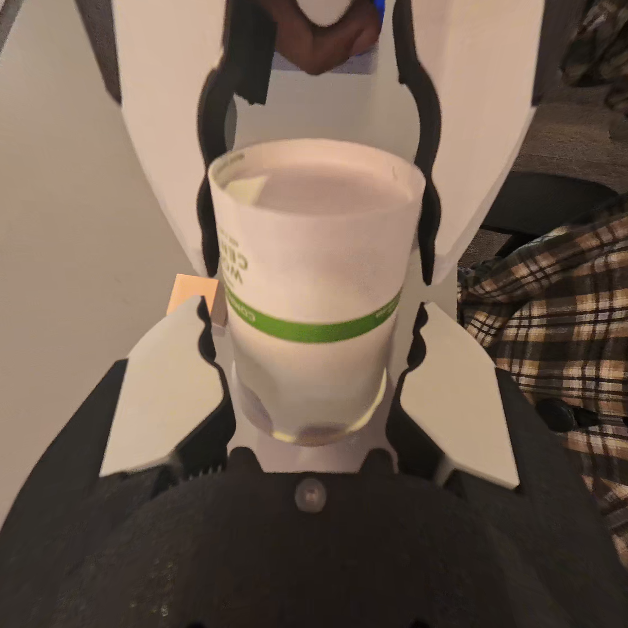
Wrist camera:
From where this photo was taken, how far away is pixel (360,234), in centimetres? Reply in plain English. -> In this image, the depth of pixel (360,234) is roughly 6.3 centimetres.
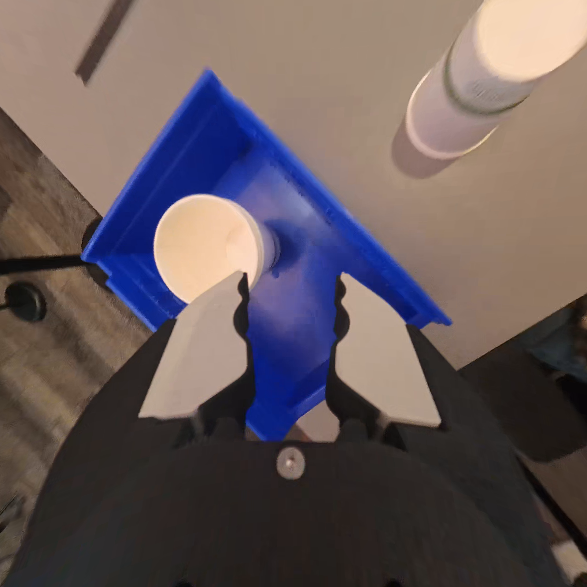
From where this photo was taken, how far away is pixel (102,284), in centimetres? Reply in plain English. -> In this image, the depth of pixel (102,284) is roughly 116.1 centimetres.
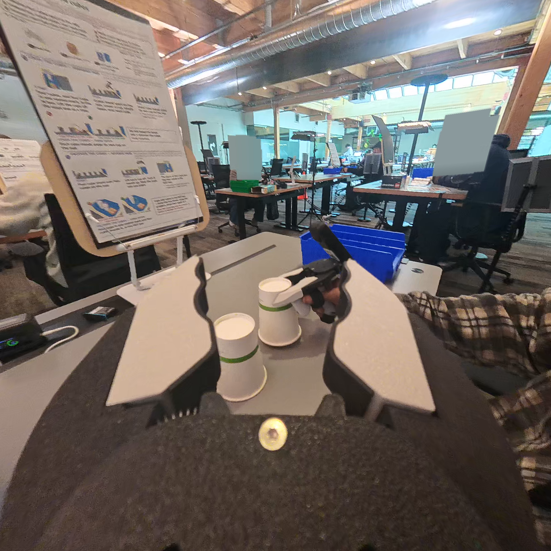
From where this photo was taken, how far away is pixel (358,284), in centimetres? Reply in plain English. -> In this image, the depth of pixel (358,284) is roughly 10.3 centimetres.
